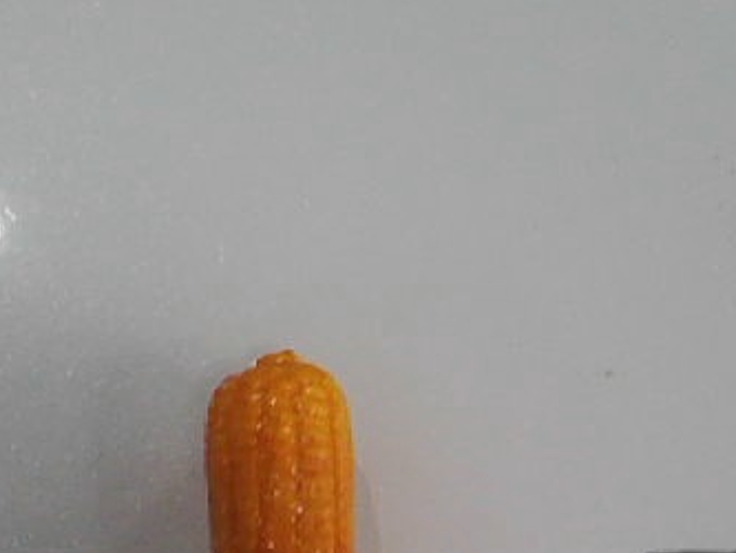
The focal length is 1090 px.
camera-to-spot at (474, 140) distance	0.406 meters
farther item, the spot at (449, 461) vs the spot at (310, 454)	the spot at (449, 461)
the spot at (440, 326) depth	0.371 meters
camera-to-spot at (513, 47) distance	0.427 meters
viewer distance to the spot at (564, 209)	0.398 meters
distance camera to the spot at (730, 472)	0.361 meters
distance between the spot at (440, 326) and the spot at (474, 140)	0.077 meters
